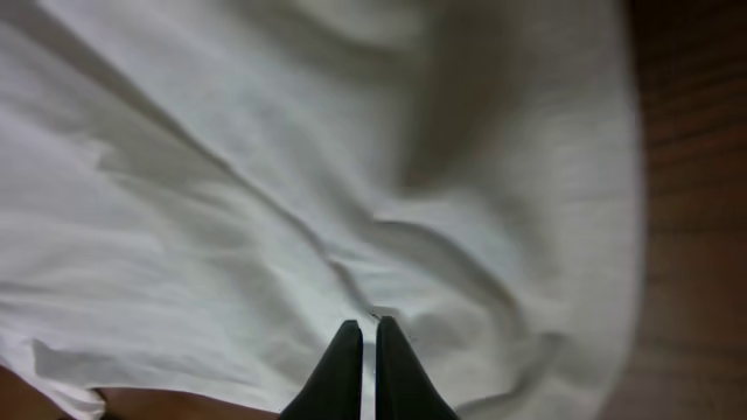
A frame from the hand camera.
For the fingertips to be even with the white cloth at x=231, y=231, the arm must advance 0.072 m.
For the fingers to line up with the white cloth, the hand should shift 0.060 m left.
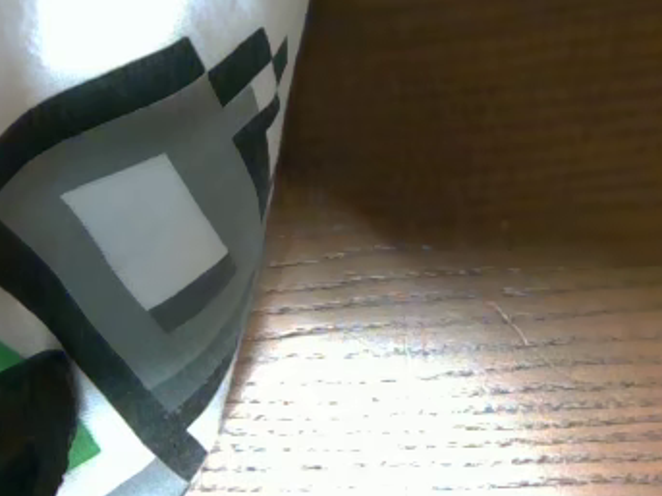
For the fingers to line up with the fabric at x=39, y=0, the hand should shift 0.040 m left.
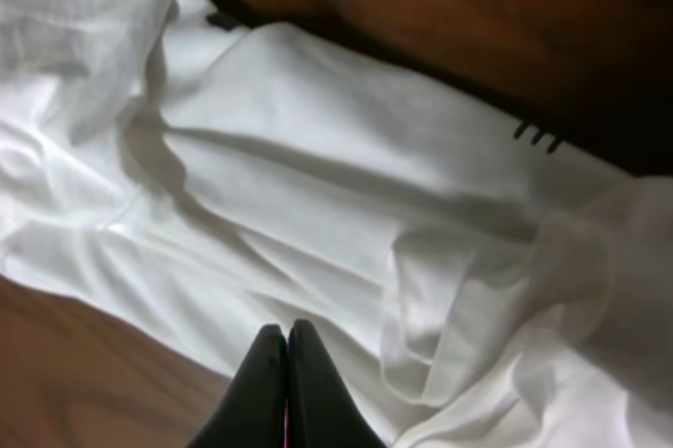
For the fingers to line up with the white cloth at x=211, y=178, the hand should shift 0.027 m left.
